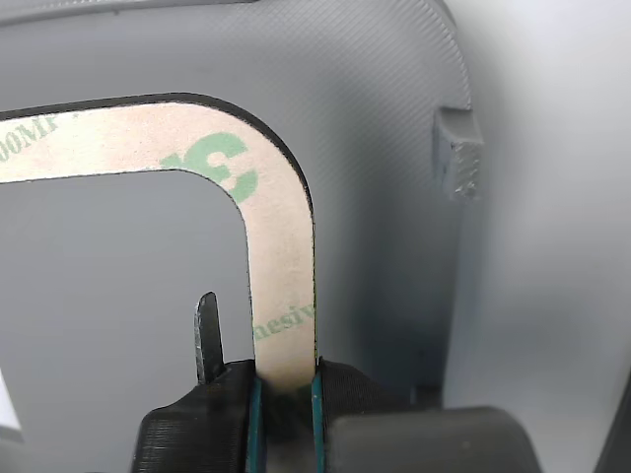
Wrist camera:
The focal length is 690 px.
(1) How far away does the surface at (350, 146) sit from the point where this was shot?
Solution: 15.2 cm
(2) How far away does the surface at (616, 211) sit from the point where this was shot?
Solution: 20.3 cm
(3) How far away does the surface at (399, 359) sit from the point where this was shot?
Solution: 17.8 cm
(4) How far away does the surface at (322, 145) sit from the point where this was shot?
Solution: 15.3 cm
